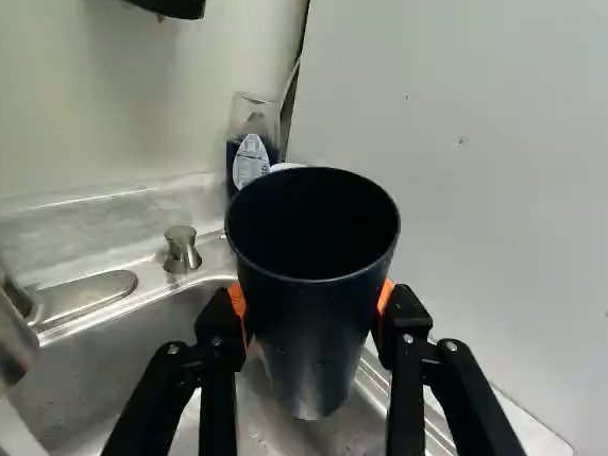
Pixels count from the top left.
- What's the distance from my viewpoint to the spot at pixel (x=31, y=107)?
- 280 mm
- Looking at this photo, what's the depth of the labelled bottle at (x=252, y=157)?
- 422 mm
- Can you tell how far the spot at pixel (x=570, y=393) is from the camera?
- 258 mm
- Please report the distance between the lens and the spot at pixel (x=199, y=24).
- 347 mm
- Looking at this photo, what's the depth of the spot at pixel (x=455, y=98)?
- 275 mm
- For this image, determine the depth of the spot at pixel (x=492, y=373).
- 313 mm
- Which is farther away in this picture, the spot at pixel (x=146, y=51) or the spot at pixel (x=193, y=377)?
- The spot at pixel (x=146, y=51)
